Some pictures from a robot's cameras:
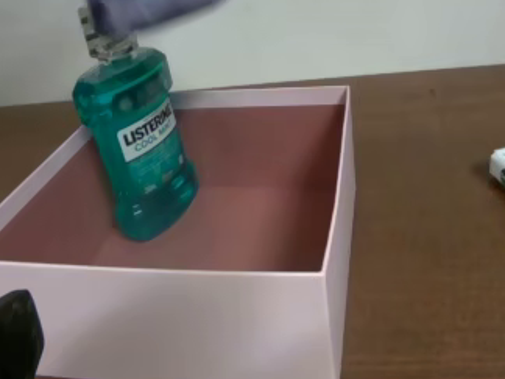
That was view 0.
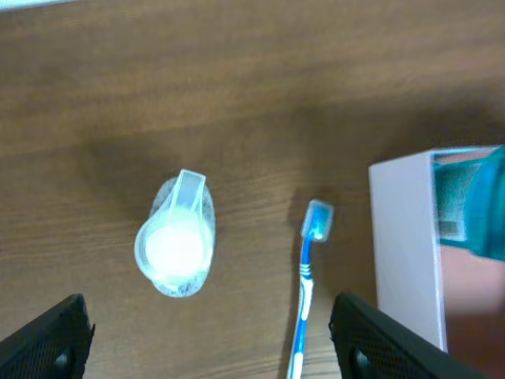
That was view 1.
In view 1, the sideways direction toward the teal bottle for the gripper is right.
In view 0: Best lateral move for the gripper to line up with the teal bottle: left.
